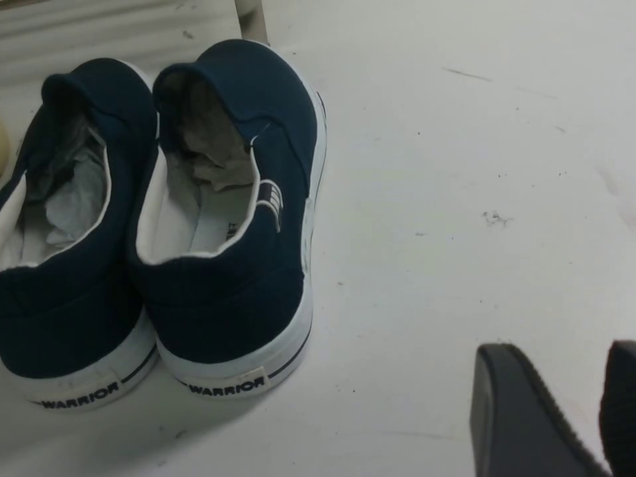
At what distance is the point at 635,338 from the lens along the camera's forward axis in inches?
10.14

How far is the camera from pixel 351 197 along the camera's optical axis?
1.162 ft

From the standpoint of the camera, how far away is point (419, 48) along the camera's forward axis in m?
0.466

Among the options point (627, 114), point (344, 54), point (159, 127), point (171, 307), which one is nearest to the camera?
point (171, 307)

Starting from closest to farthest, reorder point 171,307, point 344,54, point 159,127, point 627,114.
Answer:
point 171,307
point 159,127
point 627,114
point 344,54

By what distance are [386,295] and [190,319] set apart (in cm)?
10.4

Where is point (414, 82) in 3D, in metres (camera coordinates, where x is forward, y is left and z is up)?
(0.431, -0.069, 0.111)

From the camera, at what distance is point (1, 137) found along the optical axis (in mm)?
388

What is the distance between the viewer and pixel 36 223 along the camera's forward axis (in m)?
0.289

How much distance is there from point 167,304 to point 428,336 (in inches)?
4.67

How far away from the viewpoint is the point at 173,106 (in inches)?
11.71

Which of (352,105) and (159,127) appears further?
(352,105)

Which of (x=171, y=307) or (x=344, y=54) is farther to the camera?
(x=344, y=54)

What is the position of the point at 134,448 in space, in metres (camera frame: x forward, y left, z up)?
(0.261, 0.079, -0.091)

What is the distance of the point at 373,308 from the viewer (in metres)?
0.293

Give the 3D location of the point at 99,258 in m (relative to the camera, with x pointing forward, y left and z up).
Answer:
(0.243, 0.088, -0.008)

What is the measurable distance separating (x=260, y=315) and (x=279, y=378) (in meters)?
0.042

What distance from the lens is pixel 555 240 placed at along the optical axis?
304 millimetres

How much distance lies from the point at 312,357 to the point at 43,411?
12.9cm

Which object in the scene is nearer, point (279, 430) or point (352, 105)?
point (279, 430)

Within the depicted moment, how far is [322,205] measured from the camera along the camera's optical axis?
0.353 metres

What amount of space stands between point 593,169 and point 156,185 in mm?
236

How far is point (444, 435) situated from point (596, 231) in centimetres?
13.8
